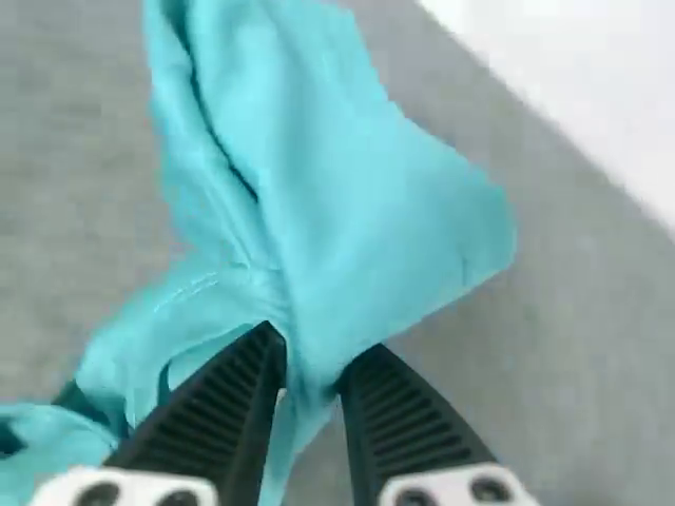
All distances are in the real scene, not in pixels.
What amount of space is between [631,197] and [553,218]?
0.272ft

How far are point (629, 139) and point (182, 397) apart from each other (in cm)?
40.8

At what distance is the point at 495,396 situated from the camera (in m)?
0.349

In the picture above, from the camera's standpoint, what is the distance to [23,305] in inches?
10.45

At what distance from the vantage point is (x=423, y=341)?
0.336m

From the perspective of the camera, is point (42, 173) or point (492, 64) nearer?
point (42, 173)

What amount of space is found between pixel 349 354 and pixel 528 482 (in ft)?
0.994

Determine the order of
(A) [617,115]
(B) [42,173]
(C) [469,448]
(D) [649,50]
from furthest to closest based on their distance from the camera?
(A) [617,115], (D) [649,50], (B) [42,173], (C) [469,448]

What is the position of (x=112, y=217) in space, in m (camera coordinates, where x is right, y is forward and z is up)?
(-0.140, 0.284, 0.021)

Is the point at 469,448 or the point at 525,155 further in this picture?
the point at 525,155

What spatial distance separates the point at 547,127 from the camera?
386mm

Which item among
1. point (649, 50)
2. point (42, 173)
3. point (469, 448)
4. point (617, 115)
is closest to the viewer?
point (469, 448)

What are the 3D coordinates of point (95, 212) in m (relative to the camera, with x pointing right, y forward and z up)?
(-0.149, 0.282, 0.024)

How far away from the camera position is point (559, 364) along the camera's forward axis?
1.208 ft

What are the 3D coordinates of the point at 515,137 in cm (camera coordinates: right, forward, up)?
(13.2, 37.6, 9.2)

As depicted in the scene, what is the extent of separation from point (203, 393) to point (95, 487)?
0.027m

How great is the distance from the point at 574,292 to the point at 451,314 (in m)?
0.110

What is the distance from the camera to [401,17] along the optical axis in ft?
1.169

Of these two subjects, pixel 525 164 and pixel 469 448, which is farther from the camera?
pixel 525 164

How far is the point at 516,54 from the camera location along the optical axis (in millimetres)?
376

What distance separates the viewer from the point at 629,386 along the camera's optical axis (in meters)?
0.386

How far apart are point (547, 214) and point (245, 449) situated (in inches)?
13.65

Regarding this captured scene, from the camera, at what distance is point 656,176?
0.396 meters
